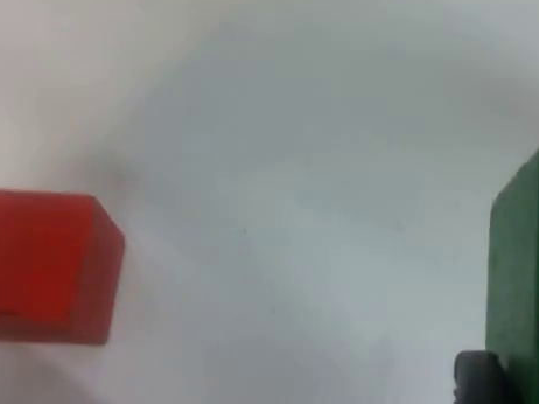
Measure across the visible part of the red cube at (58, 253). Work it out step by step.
Physical size ≈ 5.9 cm
Opposite edges: (54, 341), (61, 194)
Apparent size = √((61 − 54)² + (341 − 194)²) = 147 px
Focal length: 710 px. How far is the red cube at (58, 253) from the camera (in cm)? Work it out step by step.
Depth = focal length × physical size / apparent size = 710 × 5.9 / 147 = 28.5 cm
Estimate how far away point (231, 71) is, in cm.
36.1
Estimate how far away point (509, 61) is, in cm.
36.9
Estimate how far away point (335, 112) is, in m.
0.353
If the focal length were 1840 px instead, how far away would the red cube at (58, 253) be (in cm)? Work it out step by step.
Depth = focal length × physical size / apparent size = 1840 × 5.9 / 147 = 73.9 cm
